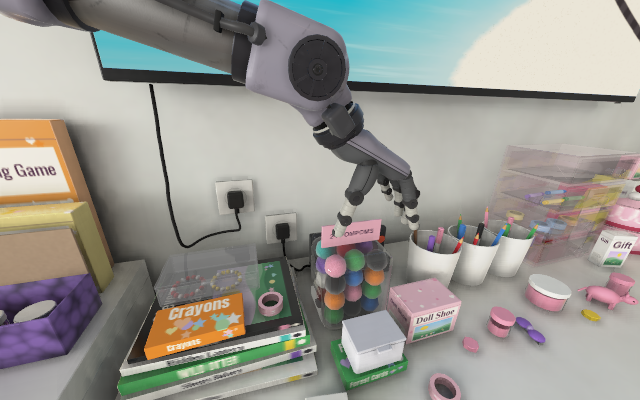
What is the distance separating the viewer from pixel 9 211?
39.1 centimetres

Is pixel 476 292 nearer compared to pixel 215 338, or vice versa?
pixel 215 338

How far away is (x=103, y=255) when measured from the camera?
0.468 meters

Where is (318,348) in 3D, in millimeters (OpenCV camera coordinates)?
(-3, 267, 430)

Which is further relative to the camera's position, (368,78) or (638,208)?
(638,208)

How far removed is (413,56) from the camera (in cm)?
51.1

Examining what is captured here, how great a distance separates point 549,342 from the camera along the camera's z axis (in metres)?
0.450

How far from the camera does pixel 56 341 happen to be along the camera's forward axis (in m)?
0.333

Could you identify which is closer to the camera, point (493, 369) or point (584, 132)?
point (493, 369)

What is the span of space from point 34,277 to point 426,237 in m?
0.765

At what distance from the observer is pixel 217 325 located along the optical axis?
1.178ft

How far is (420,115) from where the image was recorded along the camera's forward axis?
657 mm

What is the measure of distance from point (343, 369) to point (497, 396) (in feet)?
0.772

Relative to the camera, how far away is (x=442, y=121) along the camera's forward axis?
0.685 metres

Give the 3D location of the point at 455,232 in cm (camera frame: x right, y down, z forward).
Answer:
(36.6, 8.8, 64.7)

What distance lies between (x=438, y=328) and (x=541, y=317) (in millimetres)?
249

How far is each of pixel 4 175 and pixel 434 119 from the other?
0.913 m

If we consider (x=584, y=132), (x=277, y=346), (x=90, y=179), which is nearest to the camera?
(x=277, y=346)

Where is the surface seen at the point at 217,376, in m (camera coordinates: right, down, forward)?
(-0.155, 0.267, 0.362)

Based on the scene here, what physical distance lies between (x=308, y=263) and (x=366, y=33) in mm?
550

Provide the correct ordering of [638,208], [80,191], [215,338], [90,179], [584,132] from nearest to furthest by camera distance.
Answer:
[215,338]
[80,191]
[90,179]
[638,208]
[584,132]

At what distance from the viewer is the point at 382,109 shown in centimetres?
61.8

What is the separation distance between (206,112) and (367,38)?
0.360 metres
